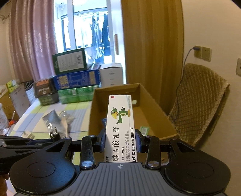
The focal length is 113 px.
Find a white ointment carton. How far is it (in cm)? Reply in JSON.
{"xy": [120, 128], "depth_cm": 13.7}
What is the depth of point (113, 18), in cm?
108.7
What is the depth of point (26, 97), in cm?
120.1
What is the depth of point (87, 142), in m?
0.086
